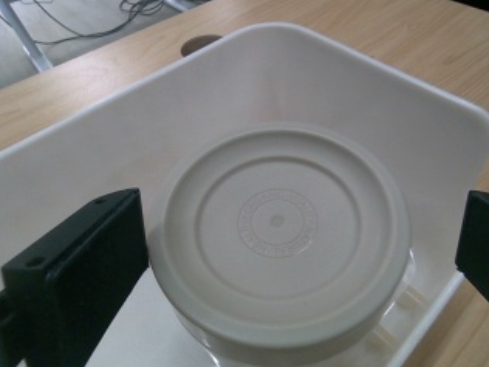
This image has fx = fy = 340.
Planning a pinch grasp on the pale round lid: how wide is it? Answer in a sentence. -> Side to side, the width of the pale round lid is about 3.0 in.
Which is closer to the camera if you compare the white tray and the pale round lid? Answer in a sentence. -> Between the white tray and the pale round lid, the one closer to the camera is the pale round lid.
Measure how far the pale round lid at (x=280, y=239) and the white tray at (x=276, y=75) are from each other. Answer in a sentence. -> In the real scene, the pale round lid at (x=280, y=239) and the white tray at (x=276, y=75) are separated by 4.3 in, point to point.
